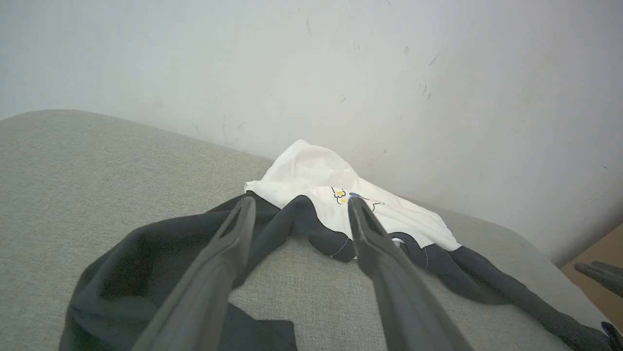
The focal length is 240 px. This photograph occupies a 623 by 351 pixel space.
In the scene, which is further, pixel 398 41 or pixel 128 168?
pixel 398 41

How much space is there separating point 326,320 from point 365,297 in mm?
54

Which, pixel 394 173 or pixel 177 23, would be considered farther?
pixel 394 173

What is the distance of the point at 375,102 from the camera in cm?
53.4

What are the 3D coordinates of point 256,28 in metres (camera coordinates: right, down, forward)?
(-0.101, -0.270, 0.446)

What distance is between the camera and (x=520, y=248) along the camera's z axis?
1.632 feet

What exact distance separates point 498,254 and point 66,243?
0.610m

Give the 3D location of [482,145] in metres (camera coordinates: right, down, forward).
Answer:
(0.442, -0.066, 0.606)

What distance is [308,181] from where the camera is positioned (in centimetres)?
35.8

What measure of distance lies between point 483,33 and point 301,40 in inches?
14.51

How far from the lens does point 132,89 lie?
19.48 inches

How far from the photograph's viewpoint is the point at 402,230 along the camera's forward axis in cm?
33.9

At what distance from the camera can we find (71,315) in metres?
0.142

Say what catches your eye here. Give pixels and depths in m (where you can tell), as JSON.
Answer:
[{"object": "garment", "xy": [311, 185], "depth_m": 0.352}, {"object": "cardboard box", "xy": [598, 254]}]

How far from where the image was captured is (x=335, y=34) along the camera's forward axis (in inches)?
18.08

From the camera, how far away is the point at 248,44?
1.512 feet

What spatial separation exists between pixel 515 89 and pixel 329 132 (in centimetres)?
43.7
